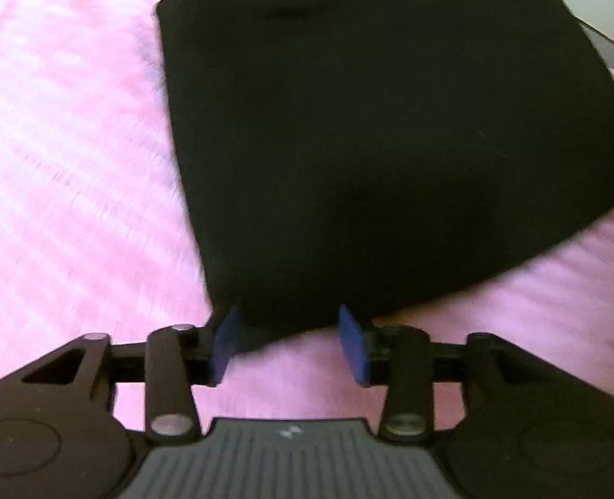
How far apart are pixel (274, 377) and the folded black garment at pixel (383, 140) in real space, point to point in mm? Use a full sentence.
A string stretched from pixel (274, 377) to the folded black garment at pixel (383, 140) would measure 150 millimeters.

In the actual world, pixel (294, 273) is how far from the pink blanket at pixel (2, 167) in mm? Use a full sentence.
The distance from pixel (294, 273) to the pink blanket at pixel (2, 167) is 266 millimeters.

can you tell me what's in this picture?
a dark piece of fabric lies on a pink, textured cloth, with a black gripper with blue-tipped fingers at the bottom of the view.

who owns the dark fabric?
can't tell from the photo

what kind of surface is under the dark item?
a pink, textured cloth

